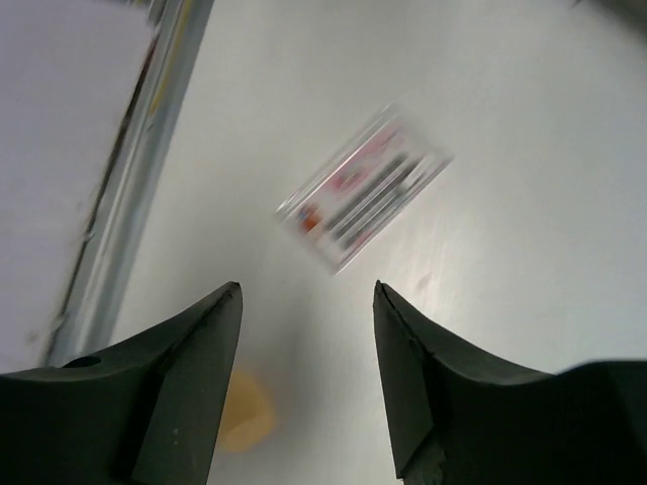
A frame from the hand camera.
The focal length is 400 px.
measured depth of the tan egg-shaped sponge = 25 centimeters
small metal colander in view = N
